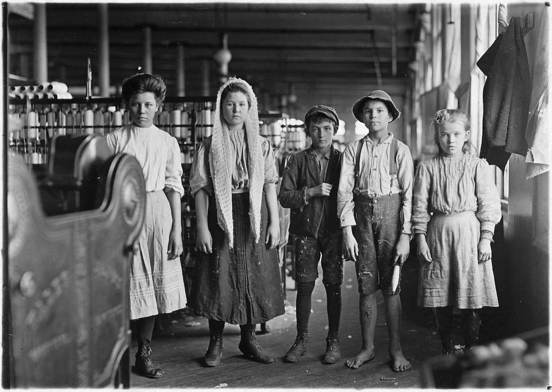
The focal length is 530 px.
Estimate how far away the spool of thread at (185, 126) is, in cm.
476.6
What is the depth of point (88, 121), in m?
4.574
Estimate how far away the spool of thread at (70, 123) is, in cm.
472.3
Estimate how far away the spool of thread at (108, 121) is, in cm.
465.6
